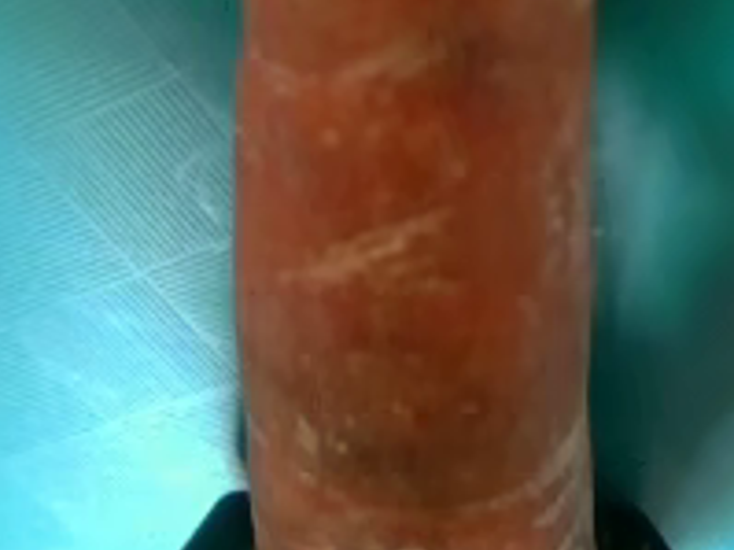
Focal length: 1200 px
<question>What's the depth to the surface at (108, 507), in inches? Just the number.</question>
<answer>4.2</answer>
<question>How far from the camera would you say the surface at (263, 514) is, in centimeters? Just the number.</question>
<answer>8.0</answer>
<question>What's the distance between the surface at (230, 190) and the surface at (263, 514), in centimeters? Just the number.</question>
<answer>2.1</answer>
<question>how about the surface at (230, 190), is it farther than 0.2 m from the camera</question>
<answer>No.</answer>
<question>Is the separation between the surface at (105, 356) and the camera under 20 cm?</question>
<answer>Yes.</answer>
